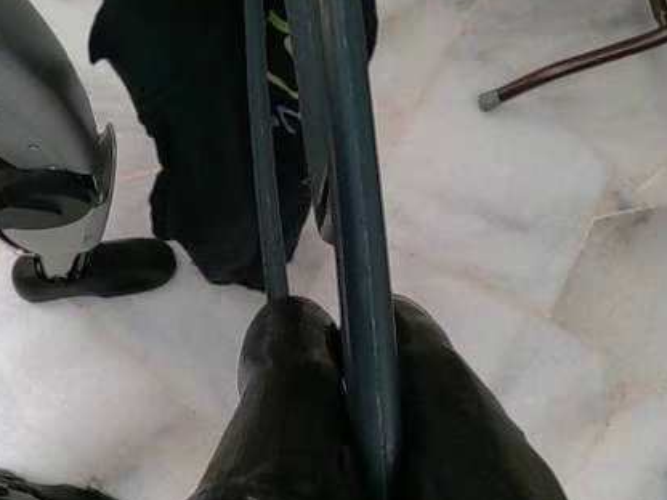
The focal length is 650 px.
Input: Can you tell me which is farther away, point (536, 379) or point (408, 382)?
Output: Comparing how far point (536, 379) and point (408, 382) are from the camera, the farther is point (536, 379).
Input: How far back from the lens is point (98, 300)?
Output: Seen from the camera, point (98, 300) lies at a depth of 723mm.
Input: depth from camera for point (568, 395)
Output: Point (568, 395) sits 805mm from the camera.
